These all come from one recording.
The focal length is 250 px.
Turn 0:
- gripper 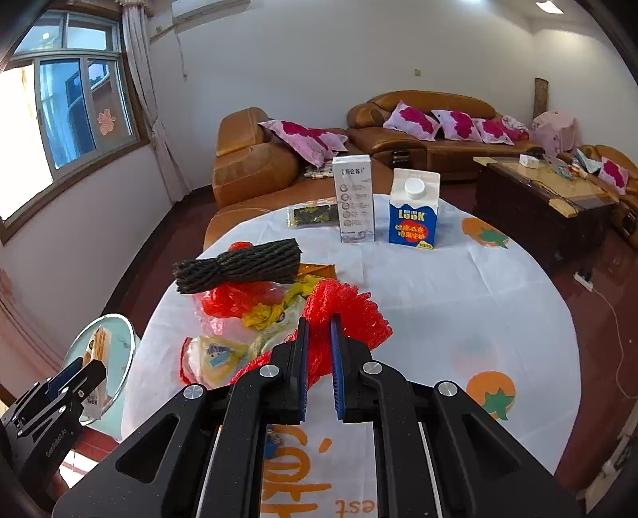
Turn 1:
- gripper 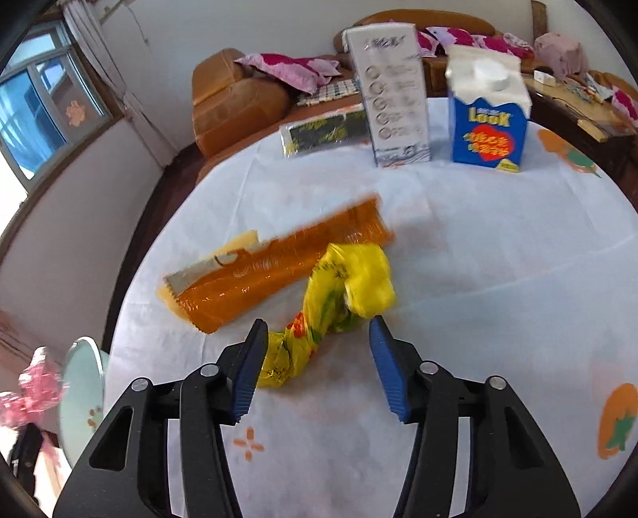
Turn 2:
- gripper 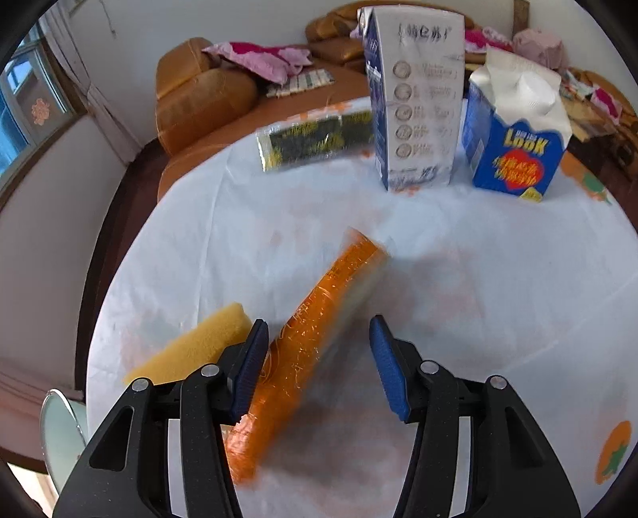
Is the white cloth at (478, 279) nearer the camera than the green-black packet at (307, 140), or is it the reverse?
white cloth
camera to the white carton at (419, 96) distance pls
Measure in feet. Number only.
0.4
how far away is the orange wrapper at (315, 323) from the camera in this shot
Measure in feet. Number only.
0.4
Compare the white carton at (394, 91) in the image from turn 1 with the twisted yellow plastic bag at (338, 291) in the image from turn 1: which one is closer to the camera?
twisted yellow plastic bag
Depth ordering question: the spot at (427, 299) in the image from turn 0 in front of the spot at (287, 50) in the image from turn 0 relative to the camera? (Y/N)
Y
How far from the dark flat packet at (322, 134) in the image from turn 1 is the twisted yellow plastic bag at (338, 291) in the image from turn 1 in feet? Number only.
0.7
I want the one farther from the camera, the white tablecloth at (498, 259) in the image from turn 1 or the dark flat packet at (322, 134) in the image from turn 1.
dark flat packet
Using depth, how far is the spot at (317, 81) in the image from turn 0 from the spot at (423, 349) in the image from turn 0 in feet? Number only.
8.9
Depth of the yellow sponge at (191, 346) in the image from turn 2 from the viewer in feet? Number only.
0.3
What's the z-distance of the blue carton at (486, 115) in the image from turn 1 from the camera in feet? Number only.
0.5
